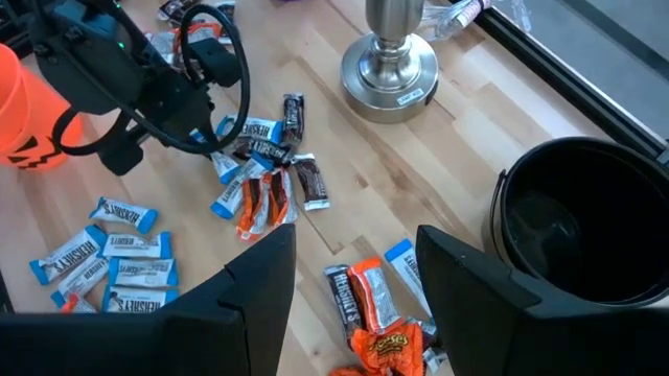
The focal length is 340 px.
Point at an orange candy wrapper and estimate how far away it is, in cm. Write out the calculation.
Pixel: (389, 351)
Endpoints: (357, 353), (422, 349)
Size in pixels = sqrt((422 - 357)^2 + (353 - 349)^2) = 65 px
Real size: about 6.7 cm
Depth = focal length * real size / size in pixels = 340 * 6.7 / 65 = 35.0 cm
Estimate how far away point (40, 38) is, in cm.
23.5
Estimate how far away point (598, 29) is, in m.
1.417
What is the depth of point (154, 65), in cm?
33.3
